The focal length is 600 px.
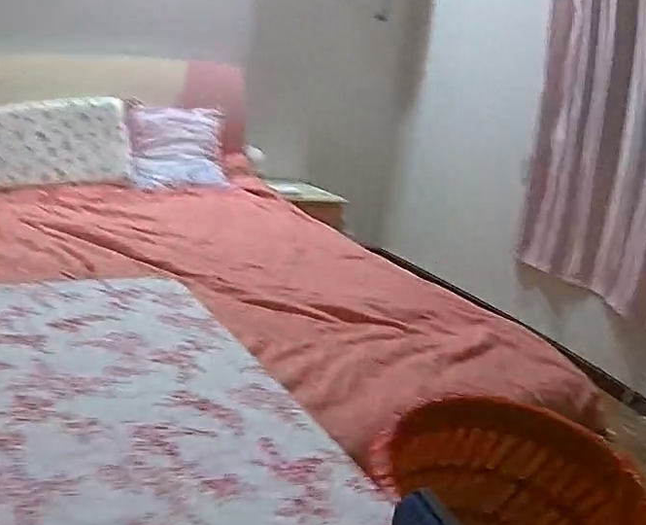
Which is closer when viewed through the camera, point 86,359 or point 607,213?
point 86,359

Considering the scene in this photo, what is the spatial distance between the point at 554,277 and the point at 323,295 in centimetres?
167.1

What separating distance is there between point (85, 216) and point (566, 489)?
1684 millimetres

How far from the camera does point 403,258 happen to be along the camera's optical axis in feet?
11.477

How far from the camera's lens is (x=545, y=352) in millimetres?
1403

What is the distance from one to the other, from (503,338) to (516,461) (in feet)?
2.919

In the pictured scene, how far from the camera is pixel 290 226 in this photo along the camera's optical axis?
2107 millimetres

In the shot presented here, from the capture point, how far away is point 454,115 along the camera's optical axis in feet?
10.376

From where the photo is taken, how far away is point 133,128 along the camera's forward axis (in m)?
2.334

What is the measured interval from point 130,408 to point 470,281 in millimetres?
2899

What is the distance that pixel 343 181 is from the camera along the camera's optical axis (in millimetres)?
3322

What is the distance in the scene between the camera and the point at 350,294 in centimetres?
152.0

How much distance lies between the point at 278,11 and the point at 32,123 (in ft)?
4.466

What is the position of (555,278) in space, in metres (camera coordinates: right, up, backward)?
(1.129, -0.045, -2.731)

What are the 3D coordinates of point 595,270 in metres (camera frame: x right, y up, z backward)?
(1.246, 0.000, -2.513)

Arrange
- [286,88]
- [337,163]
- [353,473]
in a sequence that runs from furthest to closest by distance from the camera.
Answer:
[337,163] > [286,88] > [353,473]

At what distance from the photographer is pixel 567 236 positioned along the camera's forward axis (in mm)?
2620

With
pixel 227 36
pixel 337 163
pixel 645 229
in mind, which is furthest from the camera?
pixel 337 163

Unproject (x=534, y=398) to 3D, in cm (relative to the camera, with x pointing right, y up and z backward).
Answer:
(46.1, -26.4, -119.2)

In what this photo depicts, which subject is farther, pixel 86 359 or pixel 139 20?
pixel 139 20

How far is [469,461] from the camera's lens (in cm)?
55.3

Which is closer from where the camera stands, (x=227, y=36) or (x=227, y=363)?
(x=227, y=363)

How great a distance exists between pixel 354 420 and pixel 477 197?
236.6 centimetres
